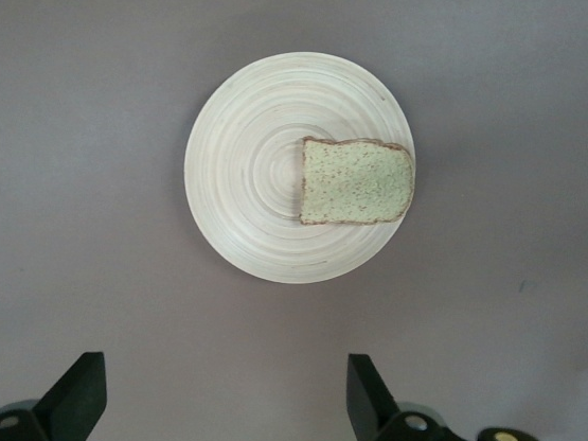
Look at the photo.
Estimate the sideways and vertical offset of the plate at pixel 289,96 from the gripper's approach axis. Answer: right by 0.057 metres and up by 0.191 metres
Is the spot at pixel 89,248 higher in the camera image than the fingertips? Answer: yes
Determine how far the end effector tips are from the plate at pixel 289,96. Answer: approximately 0.428 metres
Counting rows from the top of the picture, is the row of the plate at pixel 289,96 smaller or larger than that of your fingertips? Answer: smaller
